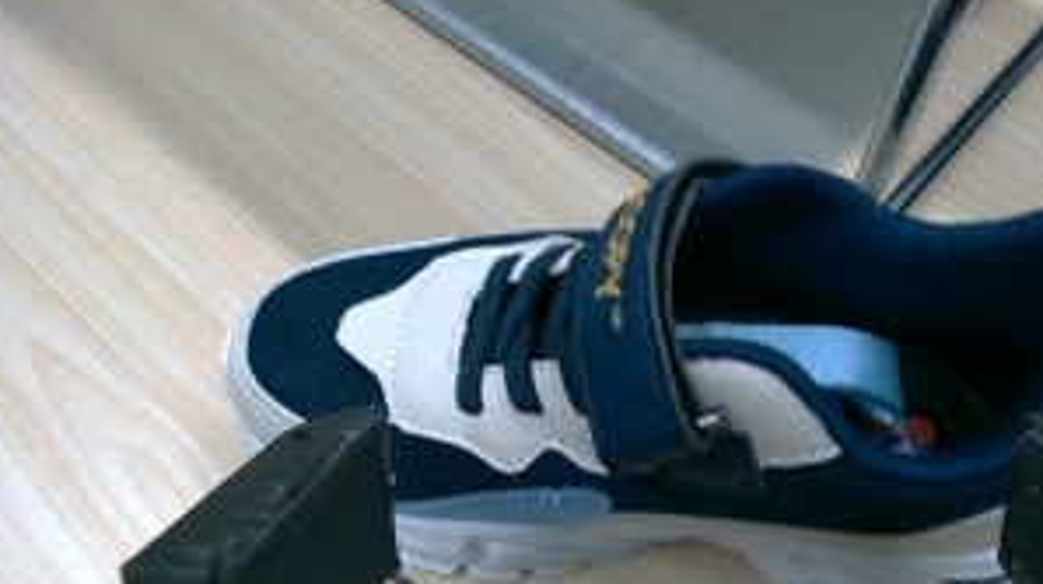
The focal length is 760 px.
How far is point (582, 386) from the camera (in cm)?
13.8
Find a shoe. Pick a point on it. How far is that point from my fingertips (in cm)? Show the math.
Where the fingertips would meet: pixel (692, 445), depth ≈ 11.2 cm
Shoe: pixel (743, 372), depth ≈ 13.2 cm
Forward = object depth − fingertip depth = 13.2 − 11.2 = 2.0 cm
Right of the fingertips ≈ 1.0 cm
Down from the fingertips ≈ -1.2 cm
Distance = √(forward² + right² + down²) = √(2.0² + 1.0² + (-1.2)²) = 2.5 cm
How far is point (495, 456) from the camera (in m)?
0.164
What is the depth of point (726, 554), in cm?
21.4
